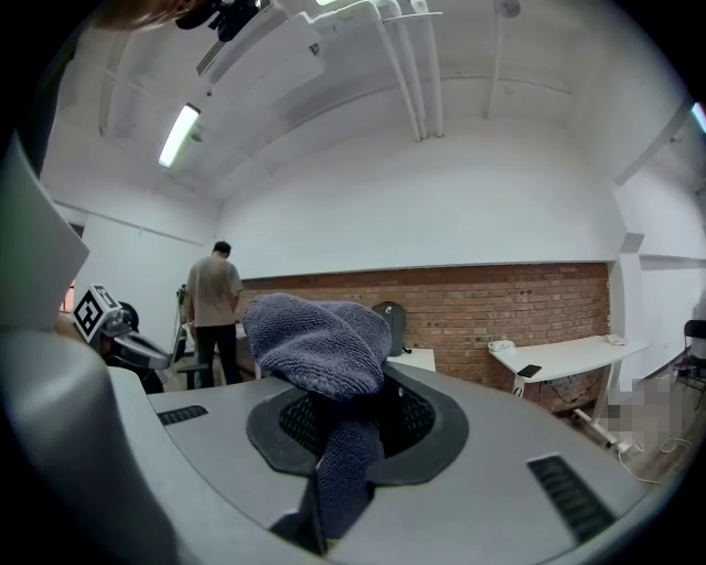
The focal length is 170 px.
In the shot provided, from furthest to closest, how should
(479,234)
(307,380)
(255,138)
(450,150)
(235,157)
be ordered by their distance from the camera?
1. (235,157)
2. (255,138)
3. (450,150)
4. (479,234)
5. (307,380)

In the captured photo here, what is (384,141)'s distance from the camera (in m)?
1.483

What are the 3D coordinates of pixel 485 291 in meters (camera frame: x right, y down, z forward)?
(0.966, 0.087, 1.115)

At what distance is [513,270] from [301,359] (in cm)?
156.6

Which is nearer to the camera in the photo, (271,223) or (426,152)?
(426,152)

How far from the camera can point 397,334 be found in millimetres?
1122

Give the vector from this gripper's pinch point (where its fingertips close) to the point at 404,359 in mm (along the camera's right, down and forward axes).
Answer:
(289, 459, 903)

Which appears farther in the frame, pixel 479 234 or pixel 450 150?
pixel 450 150

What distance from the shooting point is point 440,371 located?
1.153 meters

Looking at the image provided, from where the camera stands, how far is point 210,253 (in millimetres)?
2622

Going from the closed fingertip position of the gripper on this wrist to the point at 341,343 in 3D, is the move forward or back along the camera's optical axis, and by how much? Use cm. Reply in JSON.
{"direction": "back", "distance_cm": 2.2}

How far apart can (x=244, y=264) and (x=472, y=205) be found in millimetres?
2767

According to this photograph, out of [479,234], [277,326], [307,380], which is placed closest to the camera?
[307,380]

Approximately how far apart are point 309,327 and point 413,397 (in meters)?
0.066

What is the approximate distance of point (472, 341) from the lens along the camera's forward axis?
1099 millimetres

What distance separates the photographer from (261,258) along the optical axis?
1944 mm

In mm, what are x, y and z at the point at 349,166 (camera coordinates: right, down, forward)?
(-127, -1246, 1606)

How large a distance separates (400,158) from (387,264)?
3.531ft

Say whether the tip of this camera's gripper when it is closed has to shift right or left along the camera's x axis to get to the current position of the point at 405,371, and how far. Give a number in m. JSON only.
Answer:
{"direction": "right", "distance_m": 0.033}

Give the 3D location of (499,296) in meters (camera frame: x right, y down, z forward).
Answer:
(1.064, 0.121, 1.067)

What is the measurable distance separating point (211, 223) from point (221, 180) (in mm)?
953

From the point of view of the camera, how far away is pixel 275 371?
0.076m

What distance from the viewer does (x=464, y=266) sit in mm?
1203

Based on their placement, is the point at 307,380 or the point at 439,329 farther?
the point at 439,329

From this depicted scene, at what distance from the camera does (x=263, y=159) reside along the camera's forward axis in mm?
1936

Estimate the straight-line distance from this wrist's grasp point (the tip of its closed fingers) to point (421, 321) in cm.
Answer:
130.2

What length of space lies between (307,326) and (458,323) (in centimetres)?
136.5
